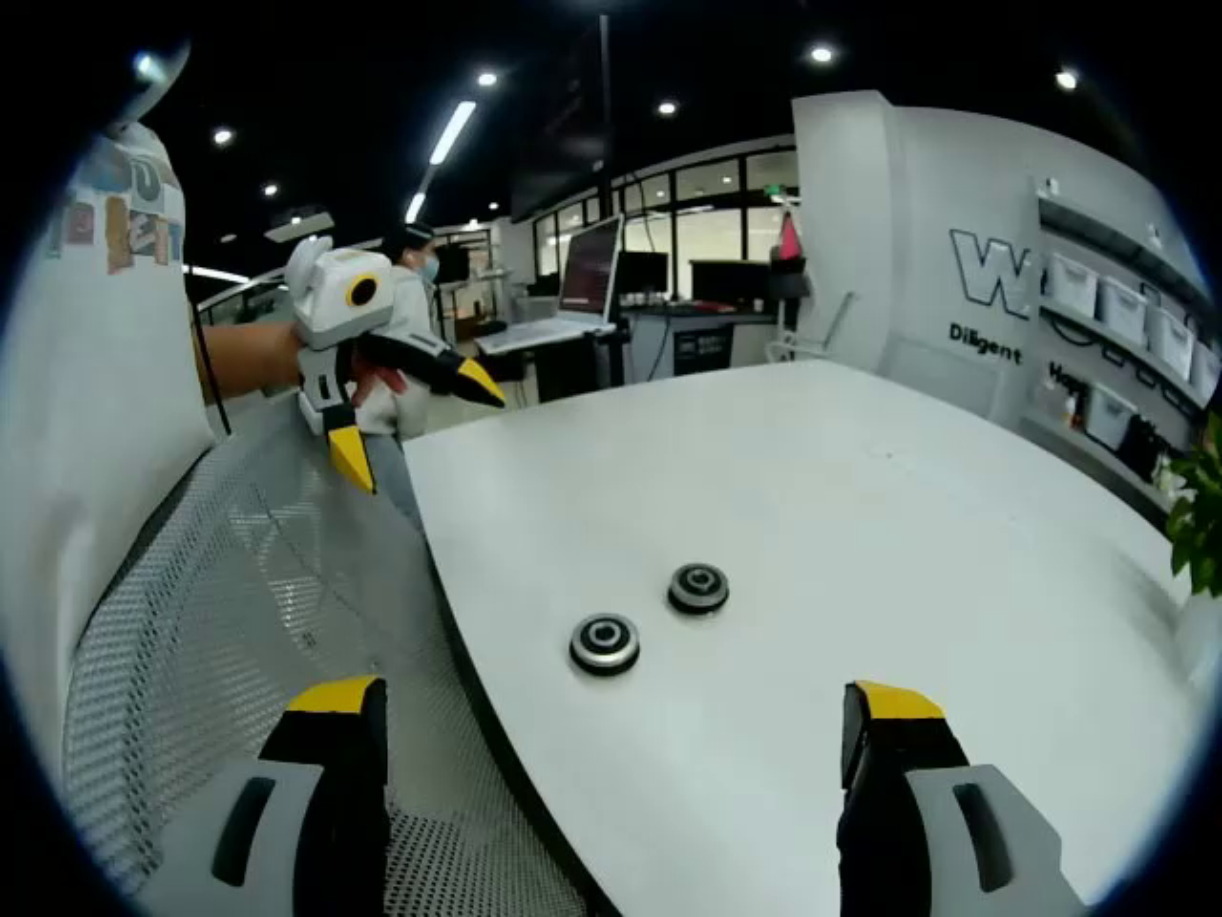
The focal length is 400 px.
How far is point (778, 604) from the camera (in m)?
0.28
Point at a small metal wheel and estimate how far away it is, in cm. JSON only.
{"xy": [604, 644], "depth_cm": 23.1}
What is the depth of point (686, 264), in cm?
354.0
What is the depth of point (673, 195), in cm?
333.5
